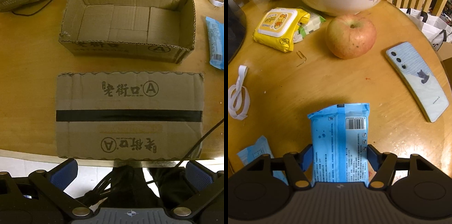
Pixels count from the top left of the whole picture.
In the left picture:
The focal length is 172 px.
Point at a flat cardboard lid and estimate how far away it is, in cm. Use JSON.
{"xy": [130, 113], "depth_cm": 24.1}
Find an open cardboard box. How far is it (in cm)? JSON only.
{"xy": [128, 51], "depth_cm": 28.3}
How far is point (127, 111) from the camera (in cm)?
24.1
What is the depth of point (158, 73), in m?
0.237
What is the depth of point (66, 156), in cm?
24.5
